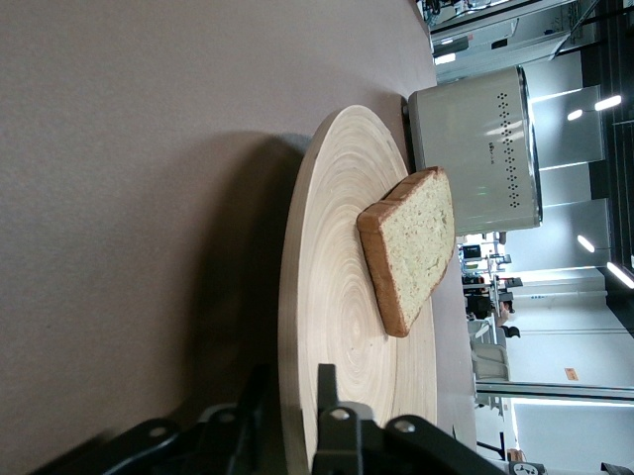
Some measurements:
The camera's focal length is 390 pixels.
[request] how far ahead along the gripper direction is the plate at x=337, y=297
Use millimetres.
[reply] about 75 mm
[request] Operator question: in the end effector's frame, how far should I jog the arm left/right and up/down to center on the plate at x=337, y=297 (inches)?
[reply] 0.8 in to the right, 0.8 in up
